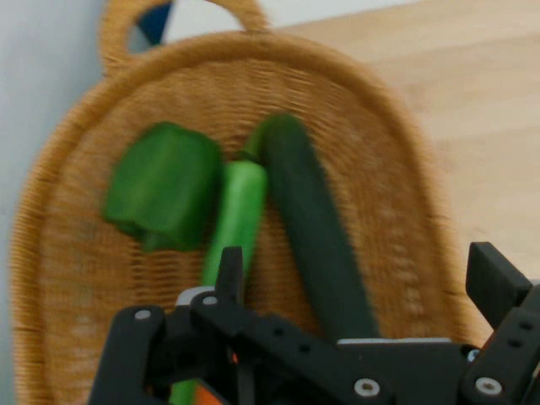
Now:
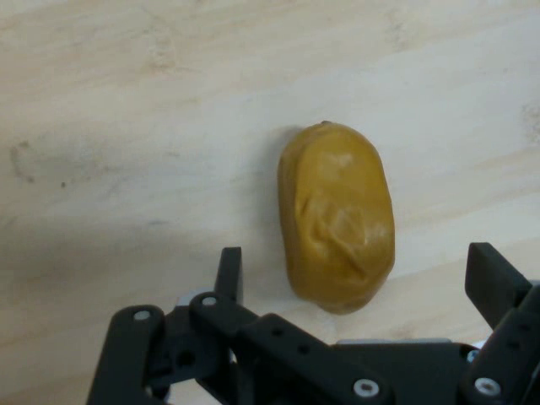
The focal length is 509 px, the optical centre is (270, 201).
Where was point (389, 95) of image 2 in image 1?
out of view
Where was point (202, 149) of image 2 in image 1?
out of view
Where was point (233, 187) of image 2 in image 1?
out of view
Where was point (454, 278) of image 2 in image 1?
out of view
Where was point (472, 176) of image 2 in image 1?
out of view
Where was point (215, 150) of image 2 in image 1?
out of view
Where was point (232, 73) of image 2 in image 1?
out of view
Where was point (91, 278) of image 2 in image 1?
out of view
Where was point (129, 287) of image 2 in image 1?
out of view
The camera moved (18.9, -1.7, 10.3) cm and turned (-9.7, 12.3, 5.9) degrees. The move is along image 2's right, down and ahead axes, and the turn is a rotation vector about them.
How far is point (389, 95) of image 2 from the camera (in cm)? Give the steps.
In image 1: out of view, so can't triangulate
Estimated depth ≈ 25.4 cm
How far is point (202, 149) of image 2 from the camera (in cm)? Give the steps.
In image 1: out of view, so can't triangulate
Estimated depth ≈ 24.6 cm
